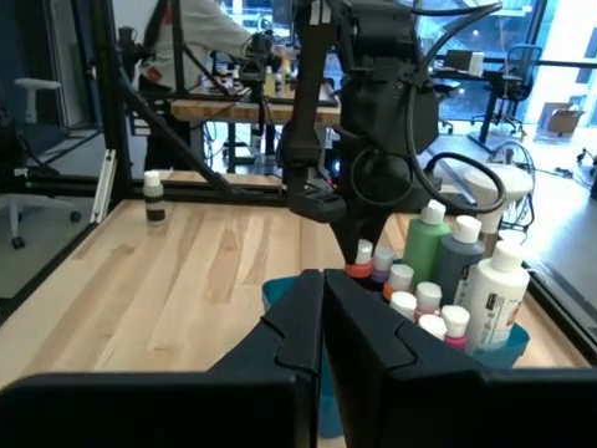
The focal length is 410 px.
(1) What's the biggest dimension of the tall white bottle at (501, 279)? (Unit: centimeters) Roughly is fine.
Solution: Roughly 11 centimeters.
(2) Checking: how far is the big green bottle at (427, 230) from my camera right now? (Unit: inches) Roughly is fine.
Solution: Roughly 19 inches.
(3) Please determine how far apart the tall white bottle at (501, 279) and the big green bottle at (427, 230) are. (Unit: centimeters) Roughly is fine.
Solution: Roughly 11 centimeters.
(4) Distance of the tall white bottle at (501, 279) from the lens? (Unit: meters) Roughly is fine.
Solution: Roughly 0.39 meters.
